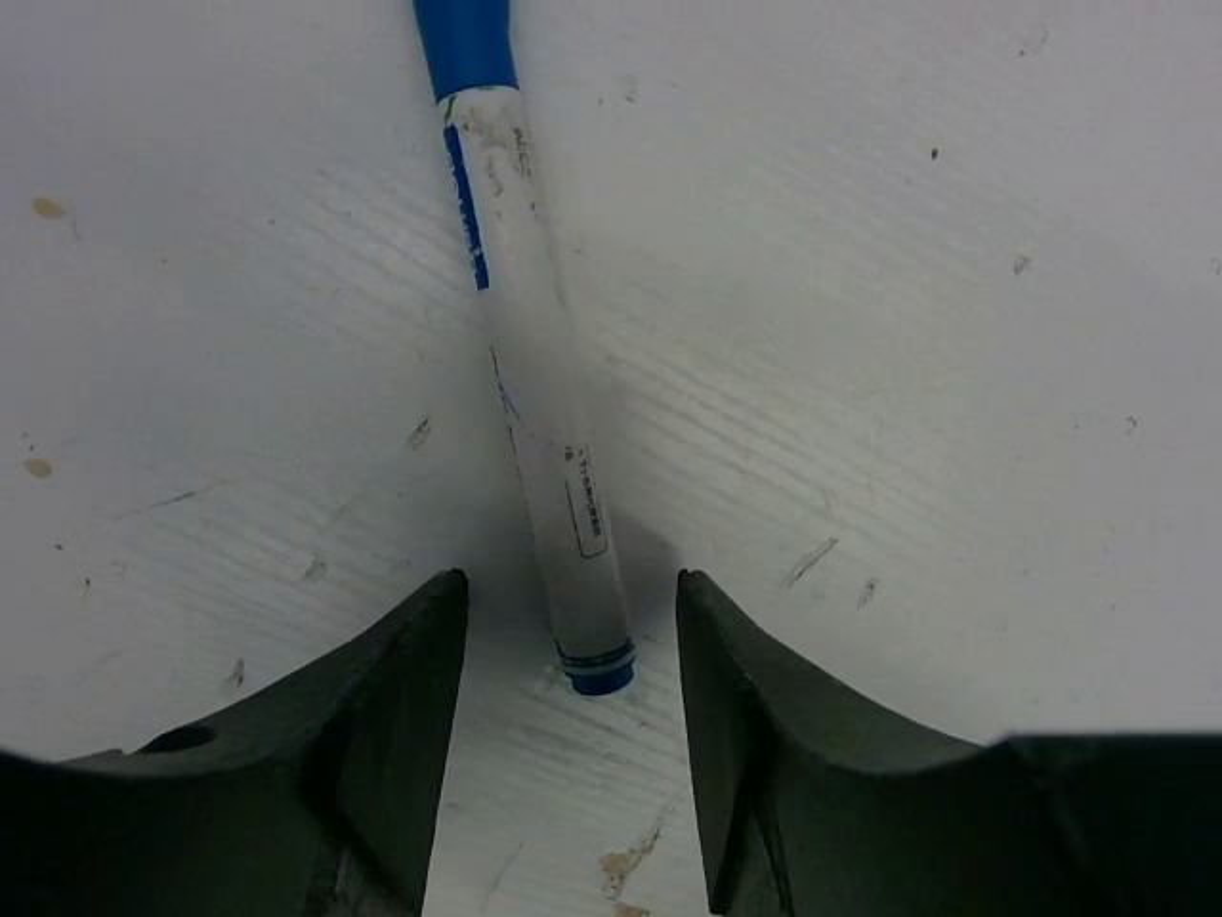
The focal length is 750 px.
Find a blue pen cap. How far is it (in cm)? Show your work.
Location: (464, 33)
Edges: (424, 50), (508, 42)
Span in the image = sqrt((508 - 424)^2 + (50 - 42)^2) = 84 px
Real span ≈ 1.4 cm
Distance = focal length * real span / span in the image = 750 * 1.4 / 84 = 12.5 cm
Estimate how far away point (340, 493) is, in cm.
14.5
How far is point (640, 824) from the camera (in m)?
0.166
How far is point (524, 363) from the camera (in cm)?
13.4
